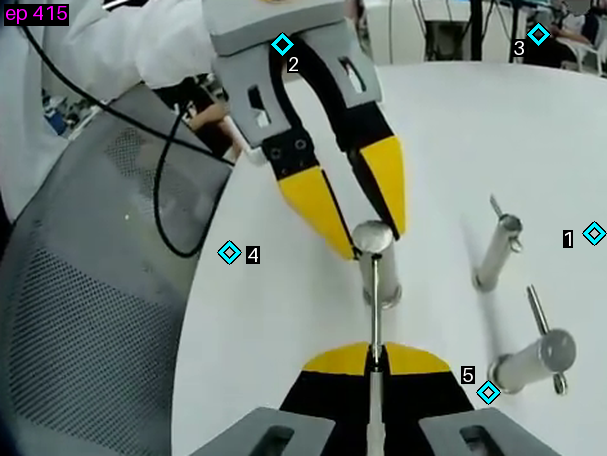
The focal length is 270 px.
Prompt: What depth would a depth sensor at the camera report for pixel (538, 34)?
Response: Somewhere near 43.9 inches.

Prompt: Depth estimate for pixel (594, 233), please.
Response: 5.1 inches.

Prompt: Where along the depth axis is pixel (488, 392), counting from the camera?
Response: Estimated at 4.3 inches.

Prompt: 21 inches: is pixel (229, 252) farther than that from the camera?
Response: nope

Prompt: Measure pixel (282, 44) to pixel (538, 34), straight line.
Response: Just about 98.5 inches.

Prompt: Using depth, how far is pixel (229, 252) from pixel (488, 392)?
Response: About 9.0 inches apart.

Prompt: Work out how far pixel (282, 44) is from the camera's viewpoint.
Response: 5.4 inches.

